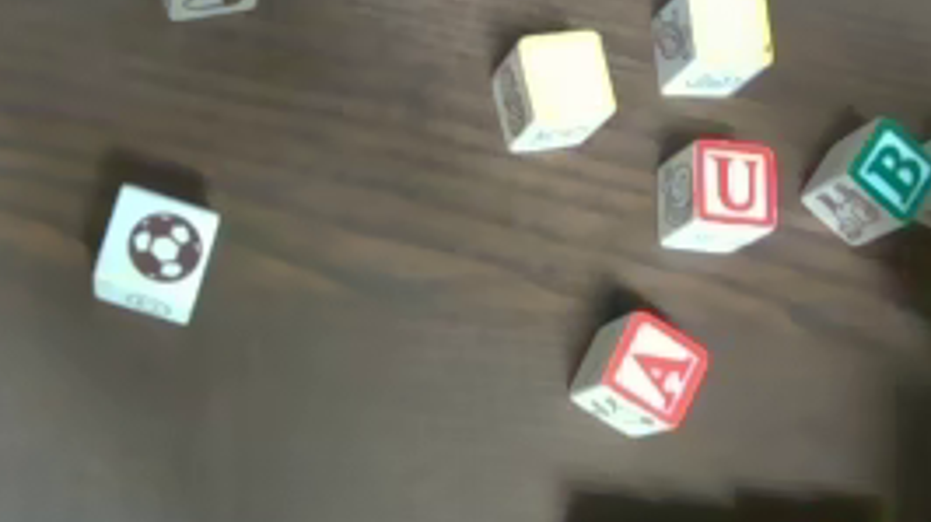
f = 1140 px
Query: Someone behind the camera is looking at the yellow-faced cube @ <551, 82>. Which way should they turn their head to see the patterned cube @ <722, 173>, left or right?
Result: Right.
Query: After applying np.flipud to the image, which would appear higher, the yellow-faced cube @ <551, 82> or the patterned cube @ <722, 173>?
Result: The patterned cube.
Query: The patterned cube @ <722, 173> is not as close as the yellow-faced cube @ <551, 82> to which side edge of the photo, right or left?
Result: Left.
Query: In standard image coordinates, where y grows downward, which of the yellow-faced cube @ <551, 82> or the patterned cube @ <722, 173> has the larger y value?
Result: The patterned cube.
